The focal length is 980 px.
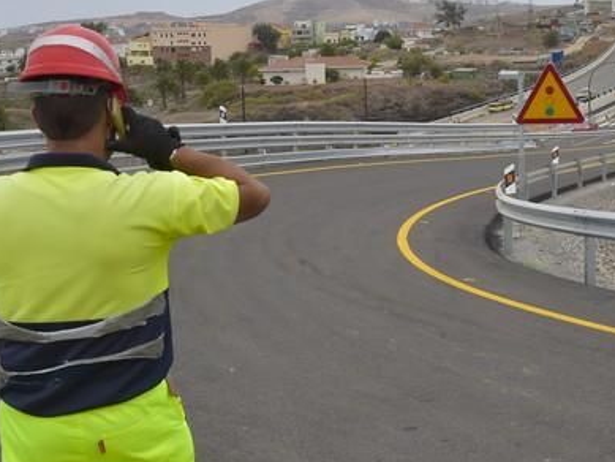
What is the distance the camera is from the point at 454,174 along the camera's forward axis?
23.3 m

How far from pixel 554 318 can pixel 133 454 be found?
6047 millimetres

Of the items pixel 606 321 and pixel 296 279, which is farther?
pixel 296 279

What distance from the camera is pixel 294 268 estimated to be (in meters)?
10.6

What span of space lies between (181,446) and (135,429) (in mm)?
151

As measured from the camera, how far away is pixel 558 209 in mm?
10972

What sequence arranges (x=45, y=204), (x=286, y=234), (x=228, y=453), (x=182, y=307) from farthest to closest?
(x=286, y=234) → (x=182, y=307) → (x=228, y=453) → (x=45, y=204)

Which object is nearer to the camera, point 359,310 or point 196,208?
point 196,208

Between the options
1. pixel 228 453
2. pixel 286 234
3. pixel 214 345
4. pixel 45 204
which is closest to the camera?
pixel 45 204

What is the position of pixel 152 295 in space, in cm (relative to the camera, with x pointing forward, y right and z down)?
(264, -41, 17)

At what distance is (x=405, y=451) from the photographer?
5.07 m

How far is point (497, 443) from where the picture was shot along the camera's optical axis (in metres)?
5.14

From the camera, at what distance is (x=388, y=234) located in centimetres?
1331

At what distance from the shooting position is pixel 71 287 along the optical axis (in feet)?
8.24

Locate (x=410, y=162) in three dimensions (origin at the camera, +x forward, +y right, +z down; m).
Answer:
(26.52, 2.80, -1.87)

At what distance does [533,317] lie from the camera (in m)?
8.09

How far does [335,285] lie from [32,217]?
7184 mm

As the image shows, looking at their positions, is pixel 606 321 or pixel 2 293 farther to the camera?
pixel 606 321

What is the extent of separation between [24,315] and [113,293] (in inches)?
9.0

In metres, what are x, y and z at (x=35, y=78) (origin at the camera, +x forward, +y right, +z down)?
(2.49, -0.68, -0.38)

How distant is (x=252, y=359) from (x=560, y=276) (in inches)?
226

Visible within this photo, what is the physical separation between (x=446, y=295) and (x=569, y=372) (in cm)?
277

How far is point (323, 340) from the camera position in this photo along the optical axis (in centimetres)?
740
